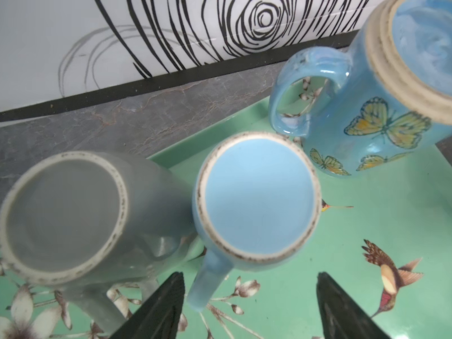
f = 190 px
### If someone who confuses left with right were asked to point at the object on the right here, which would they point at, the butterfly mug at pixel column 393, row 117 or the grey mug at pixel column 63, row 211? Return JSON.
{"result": "the grey mug"}

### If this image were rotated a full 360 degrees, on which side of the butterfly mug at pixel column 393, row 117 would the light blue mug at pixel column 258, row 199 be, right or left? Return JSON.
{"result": "left"}

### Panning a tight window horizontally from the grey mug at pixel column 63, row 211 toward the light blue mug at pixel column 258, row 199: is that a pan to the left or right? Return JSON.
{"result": "right"}

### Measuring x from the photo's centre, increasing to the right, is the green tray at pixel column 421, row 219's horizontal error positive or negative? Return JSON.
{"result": "positive"}

